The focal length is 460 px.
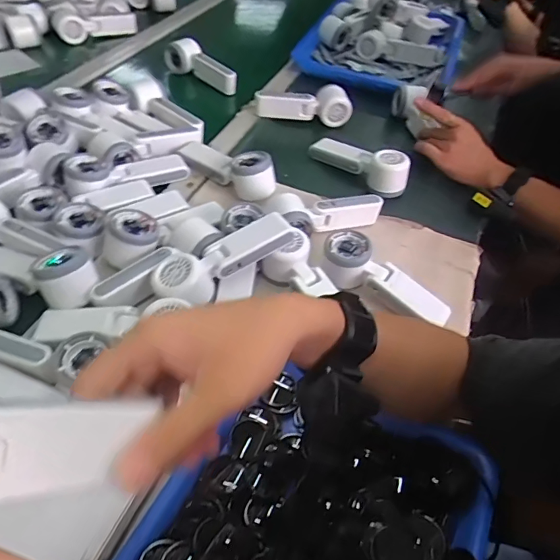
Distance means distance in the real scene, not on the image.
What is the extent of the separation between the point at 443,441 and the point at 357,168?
1.437 ft

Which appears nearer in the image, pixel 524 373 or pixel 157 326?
pixel 157 326

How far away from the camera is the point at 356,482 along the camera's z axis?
40.4cm

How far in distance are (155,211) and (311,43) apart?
61.8cm

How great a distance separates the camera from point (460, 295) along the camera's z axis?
0.60 meters

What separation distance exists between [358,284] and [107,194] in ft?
1.16

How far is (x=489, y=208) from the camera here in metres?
0.70

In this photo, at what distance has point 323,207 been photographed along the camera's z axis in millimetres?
614

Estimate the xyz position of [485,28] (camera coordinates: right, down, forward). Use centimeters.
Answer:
(57.0, -70.0, 127.5)

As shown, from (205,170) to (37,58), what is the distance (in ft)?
1.70

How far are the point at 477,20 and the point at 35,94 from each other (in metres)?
1.17

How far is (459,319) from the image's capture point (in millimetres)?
577

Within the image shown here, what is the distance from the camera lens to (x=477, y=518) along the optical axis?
1.267 ft

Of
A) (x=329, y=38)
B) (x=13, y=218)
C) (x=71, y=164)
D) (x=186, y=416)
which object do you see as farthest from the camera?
(x=329, y=38)

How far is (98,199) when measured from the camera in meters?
0.61

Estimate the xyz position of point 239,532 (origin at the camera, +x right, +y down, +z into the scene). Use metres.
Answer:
(-0.033, 0.205, 0.375)

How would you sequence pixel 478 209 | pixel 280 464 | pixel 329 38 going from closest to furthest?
pixel 280 464 < pixel 478 209 < pixel 329 38

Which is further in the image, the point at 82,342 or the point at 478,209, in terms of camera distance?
the point at 478,209

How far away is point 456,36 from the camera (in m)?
1.28

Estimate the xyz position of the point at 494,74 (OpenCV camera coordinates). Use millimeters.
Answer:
(389, -373, 831)

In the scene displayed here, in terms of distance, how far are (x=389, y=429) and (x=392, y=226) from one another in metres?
0.31

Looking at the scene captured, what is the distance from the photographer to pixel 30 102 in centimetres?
71.8

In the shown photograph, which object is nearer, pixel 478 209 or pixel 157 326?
pixel 157 326
